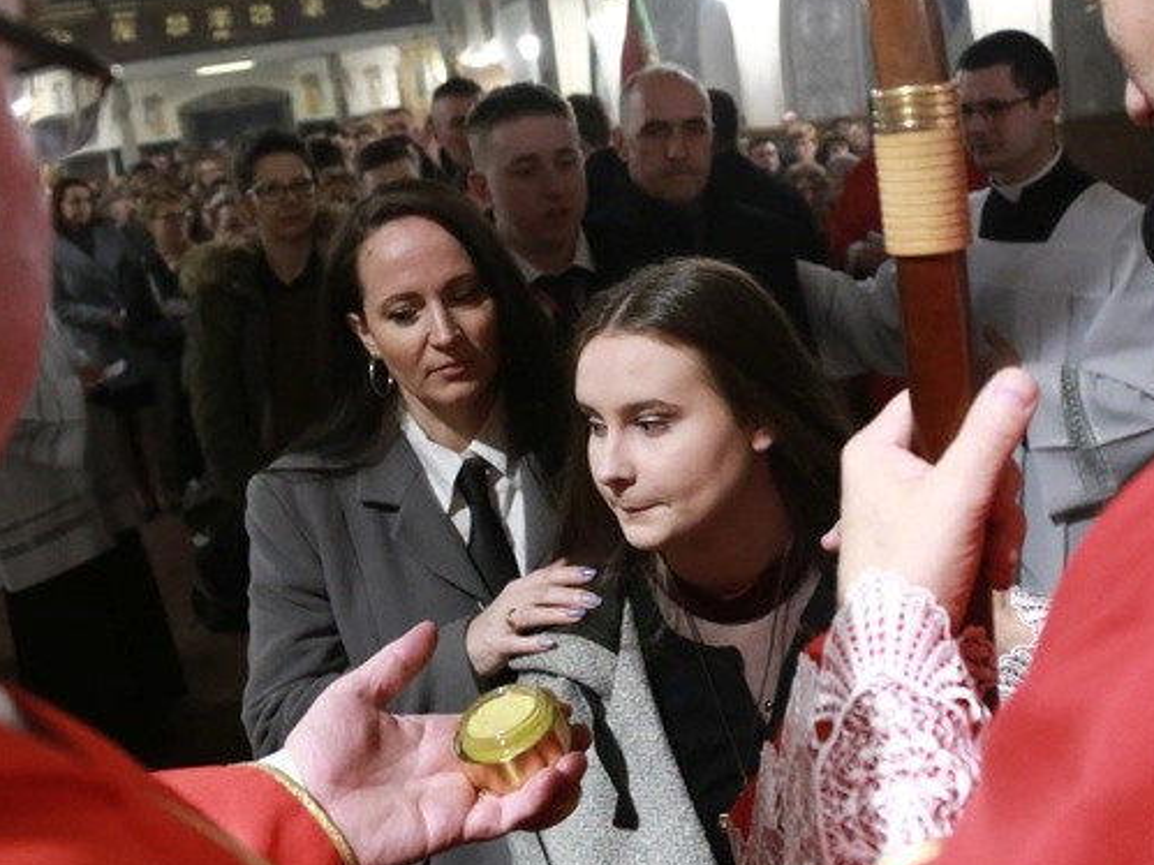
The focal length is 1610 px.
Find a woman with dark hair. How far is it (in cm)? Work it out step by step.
Location: (105, 327)
Opposite edges: (63, 176), (151, 514)
Size in the image = √((151 − 63)² + (514 − 176)²) = 349 px
Actual size ≈ 107.0 cm
Distance from the camera = focal length × actual size / size in the image = 1610 × 107.0 / 349 = 493.6 cm
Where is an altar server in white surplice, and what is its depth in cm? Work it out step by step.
Location: (1041, 304)
Opposite edges: (972, 45), (1078, 544)
Size in the image = √((1078 − 972)² + (544 − 45)²) = 510 px
Actual size ≈ 87.4 cm
Distance from the camera = focal length × actual size / size in the image = 1610 × 87.4 / 510 = 275.9 cm
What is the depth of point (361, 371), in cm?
229.9
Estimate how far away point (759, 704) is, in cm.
180.0
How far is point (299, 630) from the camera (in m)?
2.030
